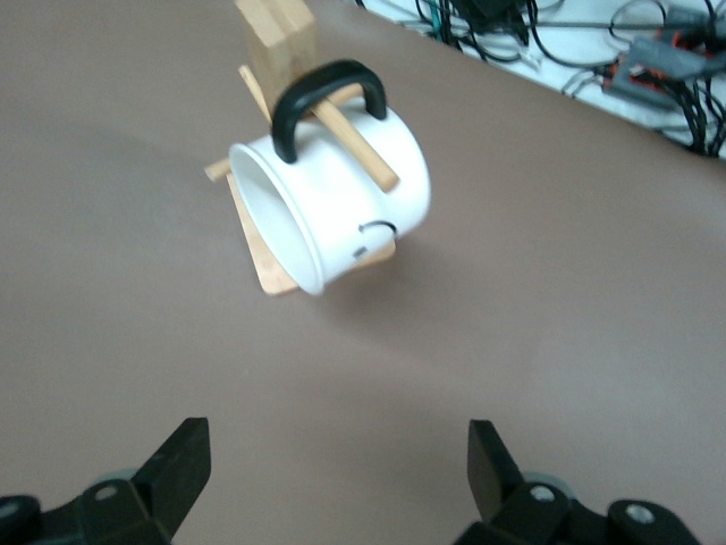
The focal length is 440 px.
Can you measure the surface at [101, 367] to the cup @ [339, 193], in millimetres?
Approx. 404 mm.
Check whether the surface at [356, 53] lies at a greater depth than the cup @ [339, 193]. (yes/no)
Yes.
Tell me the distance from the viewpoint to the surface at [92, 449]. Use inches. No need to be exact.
Approx. 19 in.
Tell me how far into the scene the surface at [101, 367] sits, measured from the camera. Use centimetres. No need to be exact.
Approx. 48 cm.
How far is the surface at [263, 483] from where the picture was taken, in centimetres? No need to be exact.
Approx. 48 cm.
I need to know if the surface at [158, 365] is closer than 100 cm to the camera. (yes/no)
Yes.
